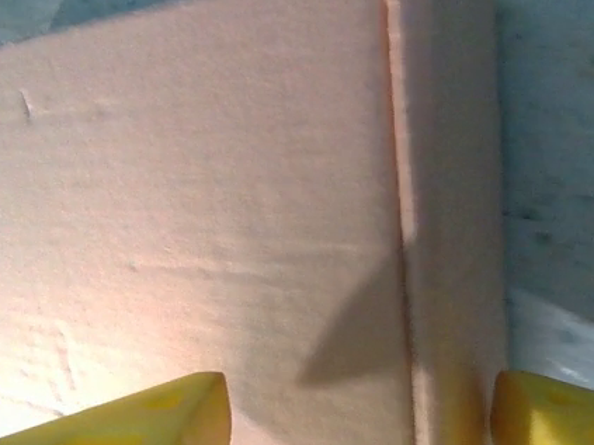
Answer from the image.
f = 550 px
- nearest pick (pixel (58, 402), pixel (434, 70)): Pixel (434, 70).
- which nearer pixel (208, 138) or pixel (97, 341): Pixel (208, 138).
- pixel (135, 25) camera range: 0.094 metres.
- camera-to-pixel (358, 132) distance: 0.075 metres.
- depth of pixel (107, 45): 0.099 metres.
